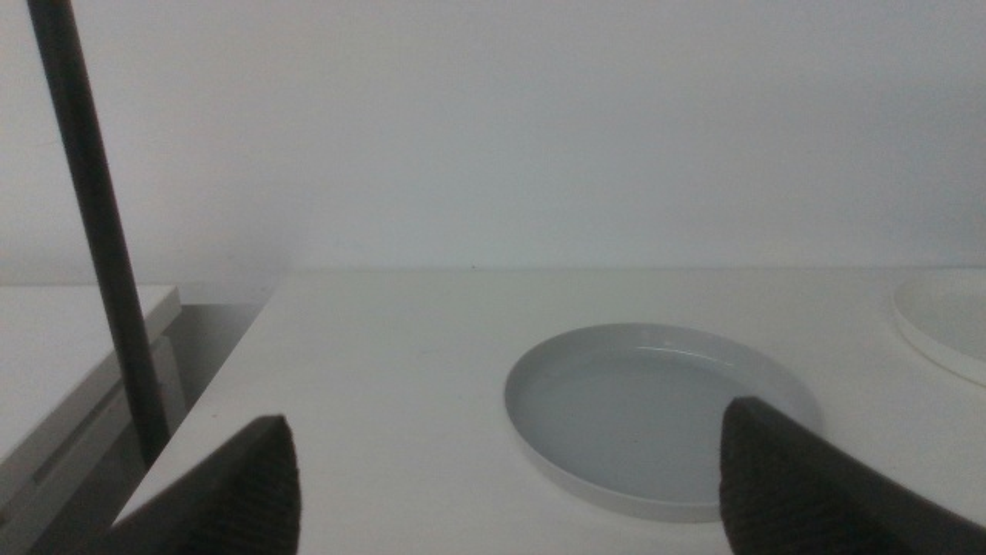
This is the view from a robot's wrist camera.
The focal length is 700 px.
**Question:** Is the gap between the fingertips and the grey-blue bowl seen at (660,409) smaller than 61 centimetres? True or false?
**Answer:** true

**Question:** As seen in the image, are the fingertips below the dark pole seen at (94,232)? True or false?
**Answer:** true

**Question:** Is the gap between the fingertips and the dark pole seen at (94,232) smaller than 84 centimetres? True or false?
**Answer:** true

